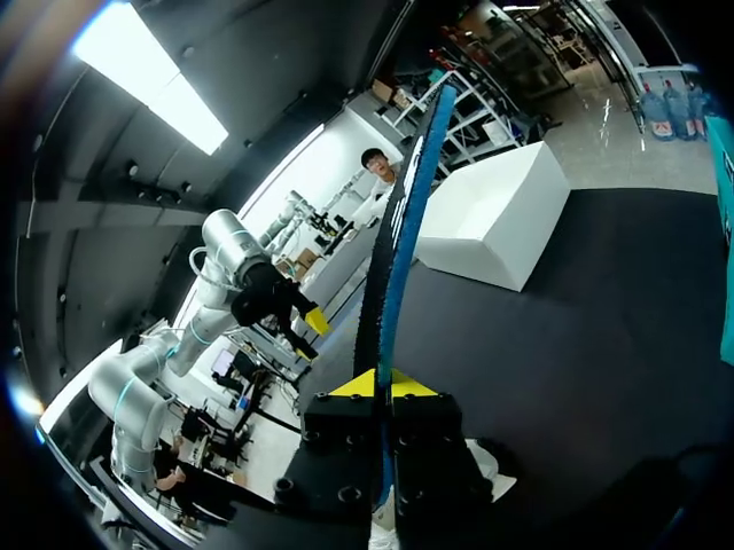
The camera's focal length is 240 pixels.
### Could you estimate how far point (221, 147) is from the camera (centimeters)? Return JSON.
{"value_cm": 280.2}

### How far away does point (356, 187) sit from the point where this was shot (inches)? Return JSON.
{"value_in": 162.2}

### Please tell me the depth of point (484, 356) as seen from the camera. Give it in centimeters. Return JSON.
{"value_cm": 36.8}

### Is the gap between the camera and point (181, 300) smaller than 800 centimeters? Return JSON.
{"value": true}

